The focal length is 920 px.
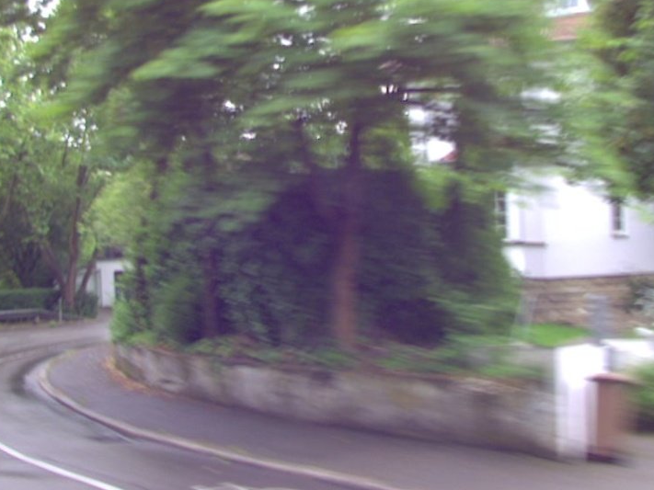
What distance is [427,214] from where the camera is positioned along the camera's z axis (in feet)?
46.5

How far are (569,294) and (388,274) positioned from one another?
13395 millimetres

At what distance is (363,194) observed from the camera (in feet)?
41.0

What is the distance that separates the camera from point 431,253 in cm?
1399

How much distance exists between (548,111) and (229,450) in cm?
542

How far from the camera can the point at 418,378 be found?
34.6 ft

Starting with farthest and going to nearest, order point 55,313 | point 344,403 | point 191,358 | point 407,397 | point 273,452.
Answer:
point 55,313, point 191,358, point 344,403, point 407,397, point 273,452

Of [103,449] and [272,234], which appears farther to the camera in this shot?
[272,234]

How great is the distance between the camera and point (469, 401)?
10087mm

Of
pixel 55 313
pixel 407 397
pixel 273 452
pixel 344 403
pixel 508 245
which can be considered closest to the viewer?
pixel 273 452

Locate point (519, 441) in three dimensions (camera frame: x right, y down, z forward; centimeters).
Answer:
(201, 203, 973)

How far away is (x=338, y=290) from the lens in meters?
12.1

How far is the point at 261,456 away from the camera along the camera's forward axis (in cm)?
974

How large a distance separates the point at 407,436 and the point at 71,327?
36.6 meters

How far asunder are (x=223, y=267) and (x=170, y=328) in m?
1.51

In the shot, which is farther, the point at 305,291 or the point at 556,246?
the point at 556,246

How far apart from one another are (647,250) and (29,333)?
89.2 feet

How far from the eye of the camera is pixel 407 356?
11.7 m

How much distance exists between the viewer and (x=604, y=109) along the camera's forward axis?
11.0 meters

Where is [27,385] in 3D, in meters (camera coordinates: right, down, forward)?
(-6.21, 2.82, 18.43)

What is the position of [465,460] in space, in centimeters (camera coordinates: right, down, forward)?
(142, 216, 945)

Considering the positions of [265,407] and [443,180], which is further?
[443,180]

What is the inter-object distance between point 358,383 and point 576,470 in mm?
3056
